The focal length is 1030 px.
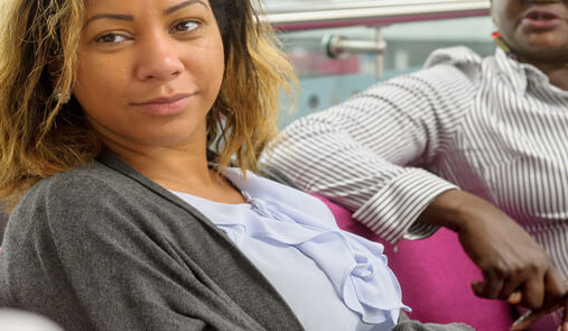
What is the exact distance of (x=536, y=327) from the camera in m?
2.01

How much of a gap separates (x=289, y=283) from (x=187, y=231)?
0.17 m

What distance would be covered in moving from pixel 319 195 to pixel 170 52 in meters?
0.55

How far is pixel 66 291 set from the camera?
1191 millimetres

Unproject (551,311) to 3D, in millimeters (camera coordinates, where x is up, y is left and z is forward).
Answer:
(-244, -449, 1743)

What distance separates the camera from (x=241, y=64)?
166 centimetres

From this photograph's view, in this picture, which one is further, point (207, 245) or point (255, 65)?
point (255, 65)

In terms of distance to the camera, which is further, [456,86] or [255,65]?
[456,86]

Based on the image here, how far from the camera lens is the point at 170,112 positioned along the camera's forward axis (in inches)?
54.5

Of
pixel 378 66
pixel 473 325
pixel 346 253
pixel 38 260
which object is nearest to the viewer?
pixel 38 260

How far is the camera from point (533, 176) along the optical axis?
198cm

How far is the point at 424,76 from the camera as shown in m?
2.06

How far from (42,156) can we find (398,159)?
0.83 meters

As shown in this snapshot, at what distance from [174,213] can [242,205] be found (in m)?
0.19

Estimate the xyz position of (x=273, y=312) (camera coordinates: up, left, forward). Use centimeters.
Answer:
(-19, 1, 132)

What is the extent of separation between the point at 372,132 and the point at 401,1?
2.60ft

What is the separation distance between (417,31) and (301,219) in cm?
168

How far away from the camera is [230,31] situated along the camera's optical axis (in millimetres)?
1639

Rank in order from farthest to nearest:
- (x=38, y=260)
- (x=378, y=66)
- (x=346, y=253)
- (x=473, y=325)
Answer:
(x=378, y=66)
(x=473, y=325)
(x=346, y=253)
(x=38, y=260)

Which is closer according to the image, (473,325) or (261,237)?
(261,237)

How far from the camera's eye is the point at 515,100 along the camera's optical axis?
2061 millimetres

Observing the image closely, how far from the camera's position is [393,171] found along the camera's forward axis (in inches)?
70.5

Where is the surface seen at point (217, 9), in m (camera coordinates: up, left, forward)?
(0.24, 0.10, 1.60)
